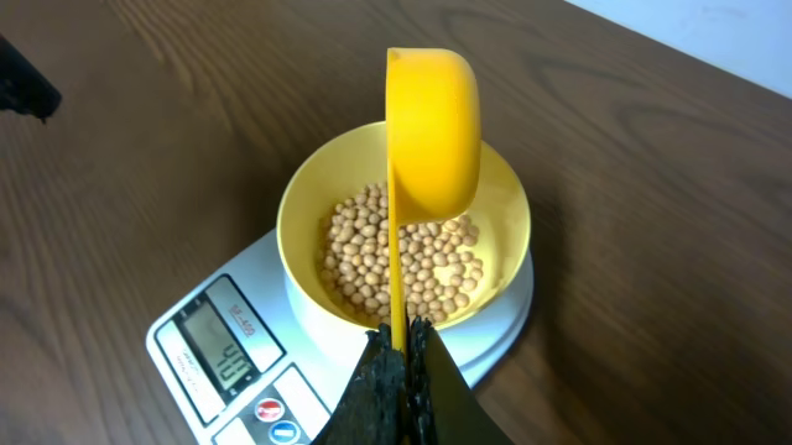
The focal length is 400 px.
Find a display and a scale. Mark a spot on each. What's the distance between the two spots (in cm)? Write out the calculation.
Display: pixel (218, 346), depth: about 22.8 cm
Scale: pixel (254, 378), depth: about 21.7 cm
Difference in the image plane: about 2.8 cm
Depth difference = 22.8 - 21.7 = 1.1 cm
Straight-line distance = sqrt(difference in the image plane^2 + depth difference^2) = sqrt(2.8^2 + 1.1^2) = 3.0 cm
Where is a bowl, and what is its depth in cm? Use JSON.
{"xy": [344, 166], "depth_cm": 22.9}
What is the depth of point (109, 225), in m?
0.30
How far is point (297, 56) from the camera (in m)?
0.39
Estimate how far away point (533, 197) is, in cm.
29.3
